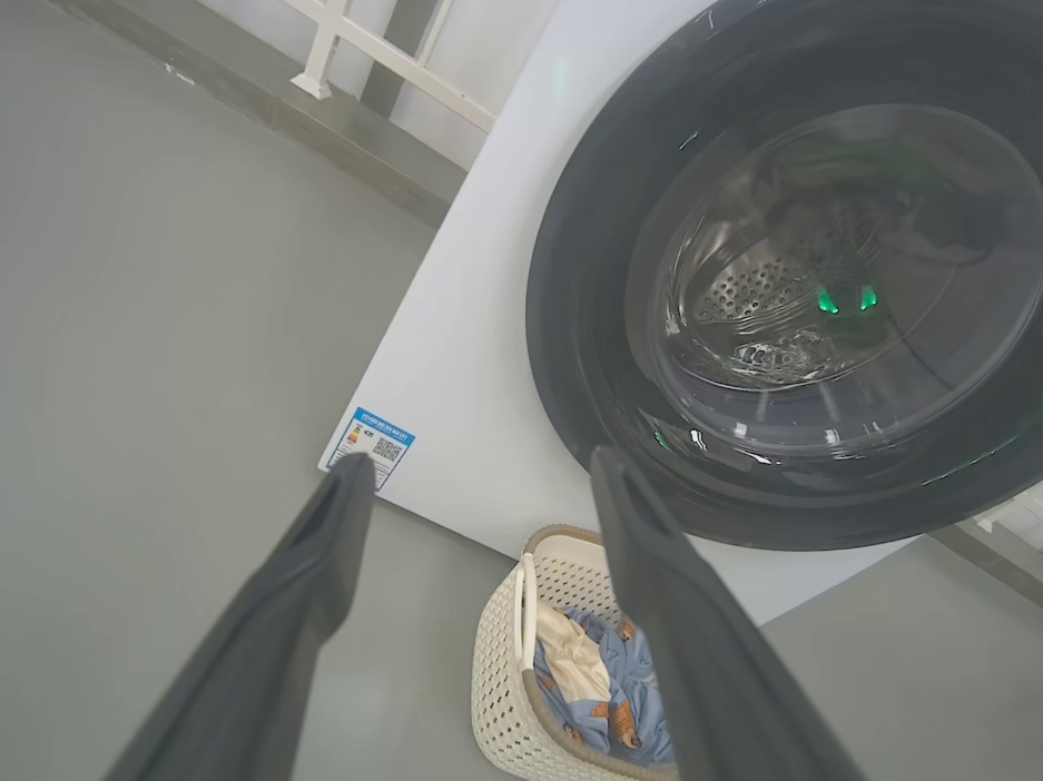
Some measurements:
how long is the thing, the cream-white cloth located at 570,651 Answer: 9.6 cm
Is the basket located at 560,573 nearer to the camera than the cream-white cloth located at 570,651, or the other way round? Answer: the cream-white cloth
